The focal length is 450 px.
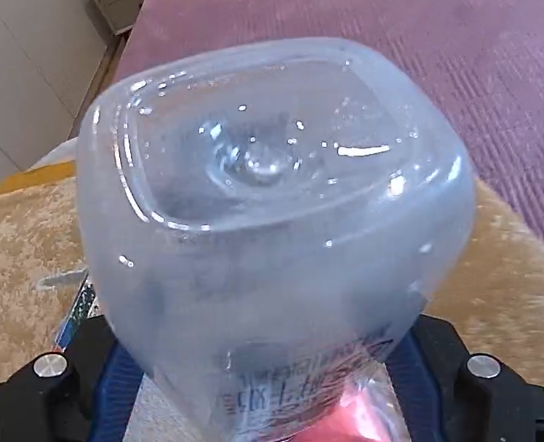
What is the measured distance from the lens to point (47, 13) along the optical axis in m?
1.554

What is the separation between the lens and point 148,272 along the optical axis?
0.240 feet

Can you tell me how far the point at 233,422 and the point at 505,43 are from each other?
2.199 ft

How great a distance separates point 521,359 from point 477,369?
0.141 meters

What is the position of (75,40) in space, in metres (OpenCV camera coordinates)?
(-0.880, -0.783, 1.740)

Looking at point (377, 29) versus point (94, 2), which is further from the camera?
point (94, 2)

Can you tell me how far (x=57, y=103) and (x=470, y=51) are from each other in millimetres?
1542

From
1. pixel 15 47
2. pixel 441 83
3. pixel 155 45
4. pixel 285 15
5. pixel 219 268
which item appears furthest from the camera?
pixel 15 47

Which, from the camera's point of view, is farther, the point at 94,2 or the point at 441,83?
the point at 94,2

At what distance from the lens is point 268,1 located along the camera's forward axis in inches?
33.43

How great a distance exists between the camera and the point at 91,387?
7.8 centimetres

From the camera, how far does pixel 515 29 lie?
58.2cm

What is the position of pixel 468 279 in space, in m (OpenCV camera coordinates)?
(0.103, 0.033, 0.219)

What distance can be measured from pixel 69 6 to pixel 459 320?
206.9 cm

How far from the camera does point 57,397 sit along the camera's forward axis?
7.2cm

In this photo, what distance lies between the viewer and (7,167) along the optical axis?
4.243 ft

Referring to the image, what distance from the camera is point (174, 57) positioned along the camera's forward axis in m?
0.827

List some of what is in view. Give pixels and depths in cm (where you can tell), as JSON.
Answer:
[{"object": "clear plastic bottle", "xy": [270, 237]}, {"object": "purple cover", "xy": [526, 4], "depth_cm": 60.7}]
